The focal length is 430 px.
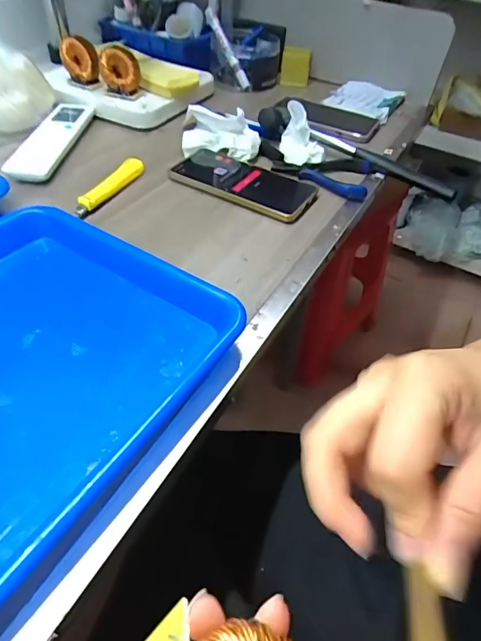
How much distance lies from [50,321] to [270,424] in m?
0.850

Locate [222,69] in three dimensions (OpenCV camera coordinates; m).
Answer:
(-0.031, -0.432, 0.732)

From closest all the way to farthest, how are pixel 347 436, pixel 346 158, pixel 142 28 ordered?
pixel 347 436
pixel 346 158
pixel 142 28

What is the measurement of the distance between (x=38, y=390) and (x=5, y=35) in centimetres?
63.3

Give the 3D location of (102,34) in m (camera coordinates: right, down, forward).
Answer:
(-0.247, -0.509, 0.758)

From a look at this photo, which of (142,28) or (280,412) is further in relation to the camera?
(280,412)

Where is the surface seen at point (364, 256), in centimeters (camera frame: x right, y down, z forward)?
(34.5, -17.7, 118.0)

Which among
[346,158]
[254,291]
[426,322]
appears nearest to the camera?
[254,291]

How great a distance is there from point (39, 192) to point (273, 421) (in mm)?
821

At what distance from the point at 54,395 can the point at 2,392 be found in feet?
0.119

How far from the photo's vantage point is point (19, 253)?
0.388 m

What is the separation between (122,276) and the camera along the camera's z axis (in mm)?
371

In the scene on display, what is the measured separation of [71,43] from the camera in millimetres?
577

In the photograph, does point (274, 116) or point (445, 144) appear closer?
point (274, 116)

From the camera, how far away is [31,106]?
0.543 meters

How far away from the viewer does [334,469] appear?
0.163m

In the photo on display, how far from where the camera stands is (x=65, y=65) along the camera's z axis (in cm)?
60.7

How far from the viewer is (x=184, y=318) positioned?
343 mm

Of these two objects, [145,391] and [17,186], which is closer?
[145,391]

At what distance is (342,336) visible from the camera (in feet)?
4.045

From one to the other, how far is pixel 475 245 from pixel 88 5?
125.9 cm

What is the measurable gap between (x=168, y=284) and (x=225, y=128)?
0.930 ft

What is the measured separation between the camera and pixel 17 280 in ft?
1.196
